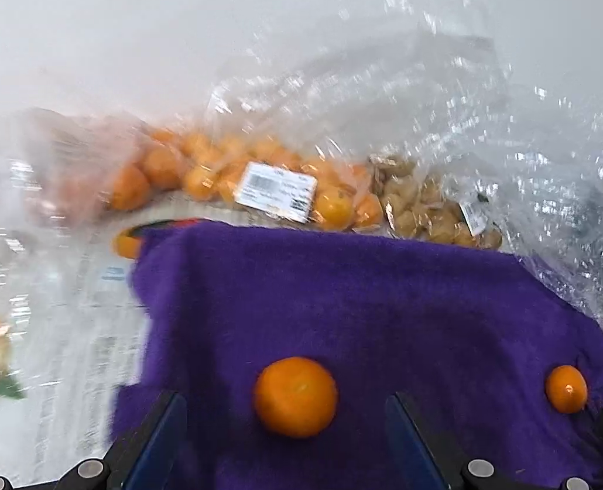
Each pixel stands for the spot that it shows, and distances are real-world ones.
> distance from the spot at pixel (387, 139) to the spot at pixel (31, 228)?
Around 294 mm.
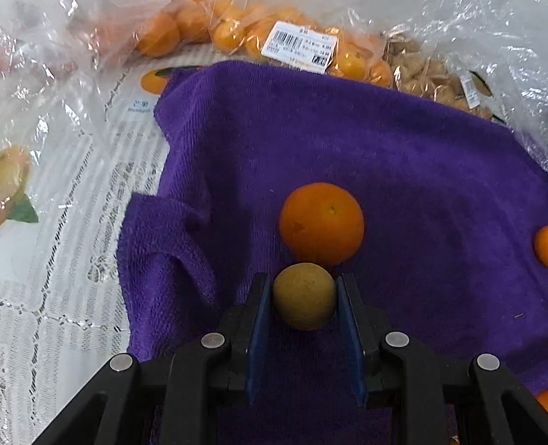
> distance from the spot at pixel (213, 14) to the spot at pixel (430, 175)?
Around 233 mm.
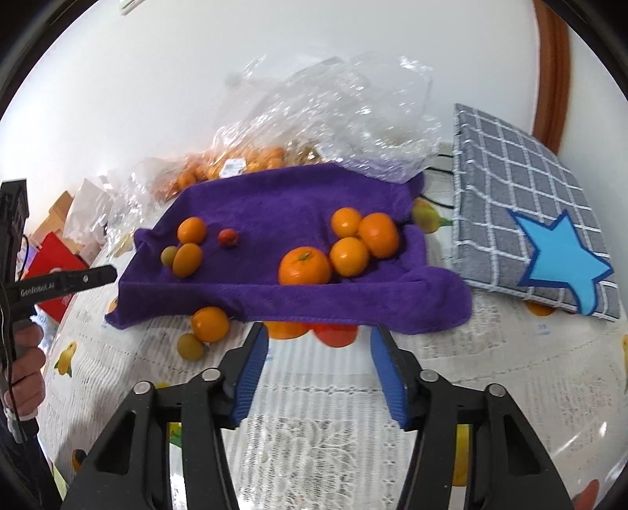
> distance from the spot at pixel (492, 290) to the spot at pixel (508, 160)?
Around 217 mm.
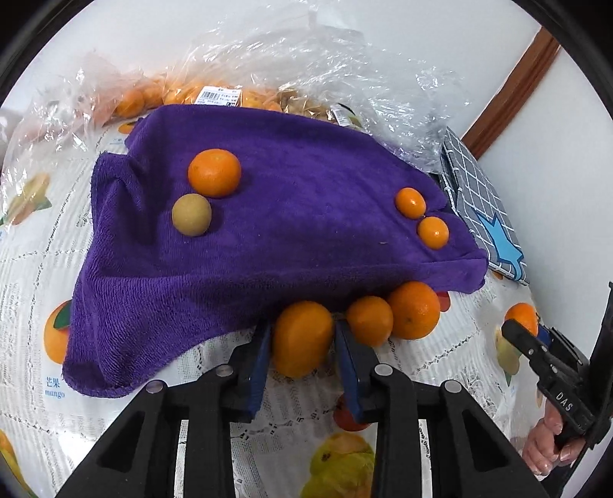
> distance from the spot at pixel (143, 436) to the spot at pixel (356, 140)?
Around 327 mm.
